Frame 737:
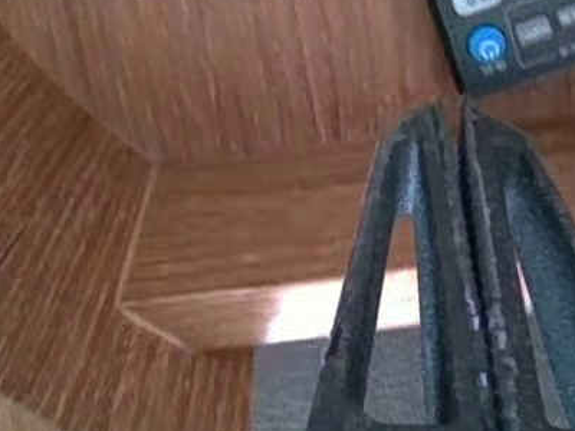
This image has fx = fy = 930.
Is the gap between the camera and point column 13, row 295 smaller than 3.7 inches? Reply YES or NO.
NO
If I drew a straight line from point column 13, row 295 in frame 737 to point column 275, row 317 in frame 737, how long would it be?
approx. 2.0 inches
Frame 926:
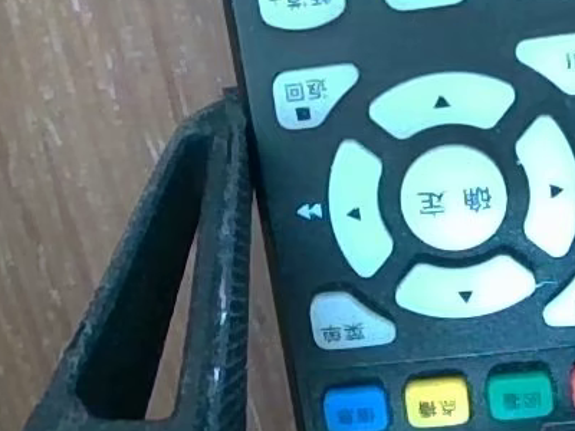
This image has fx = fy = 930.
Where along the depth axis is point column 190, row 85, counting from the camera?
approx. 5.7 inches
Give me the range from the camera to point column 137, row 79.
approx. 5.8 inches
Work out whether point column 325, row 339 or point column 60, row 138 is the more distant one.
point column 60, row 138
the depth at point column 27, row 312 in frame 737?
approx. 6.5 inches
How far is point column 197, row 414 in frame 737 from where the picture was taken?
approx. 7.0 inches
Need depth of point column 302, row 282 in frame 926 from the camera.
approx. 4.7 inches
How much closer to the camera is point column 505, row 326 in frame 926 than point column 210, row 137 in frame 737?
4.9 inches
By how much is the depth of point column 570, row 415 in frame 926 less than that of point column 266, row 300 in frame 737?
2.7 inches
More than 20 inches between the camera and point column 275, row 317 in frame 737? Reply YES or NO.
NO
